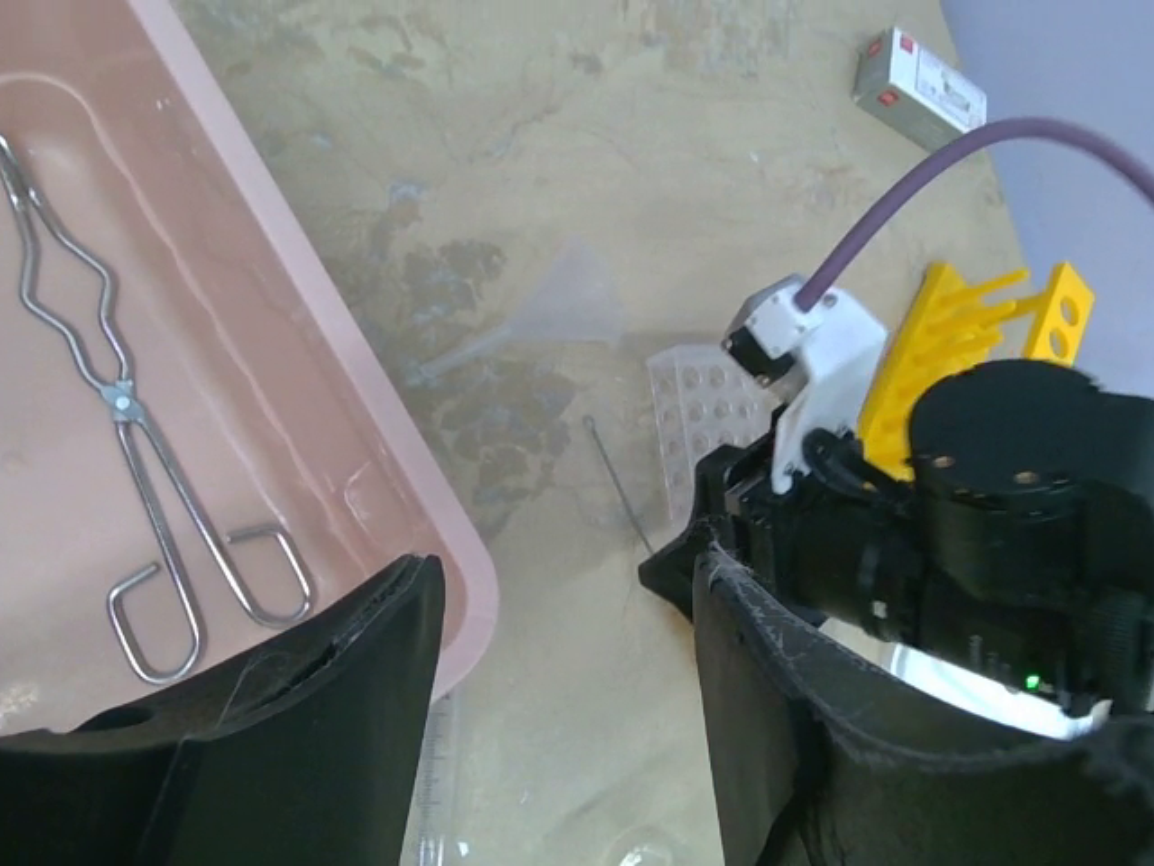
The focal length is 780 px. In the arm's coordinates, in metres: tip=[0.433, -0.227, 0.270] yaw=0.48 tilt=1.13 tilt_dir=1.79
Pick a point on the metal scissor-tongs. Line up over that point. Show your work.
Metal scissor-tongs: at (121, 386)
Where the gripper would land: (330, 603)
Offset right in the image ≈ -0.096 m
Offset up in the image ≈ 0.089 m
Image right, in the arm's axes = (cos(yaw), sin(yaw)) = (cos(0.48), sin(0.48)) = (0.887, 0.462)
Image up, in the arm's axes = (-sin(yaw), cos(yaw)) = (-0.462, 0.887)
Move = offset right × image right + offset up × image up = -0.096 × (0.887, 0.462) + 0.089 × (-0.462, 0.887) = (-0.126, 0.035) m
New position = tip + move = (0.433, -0.227) + (-0.126, 0.035) = (0.307, -0.192) m
Length of the move = √((-0.126)² + 0.035²) = 0.131 m
Lined up before the move (within 0.02 m)? 0.131 ≥ 0.02, so no
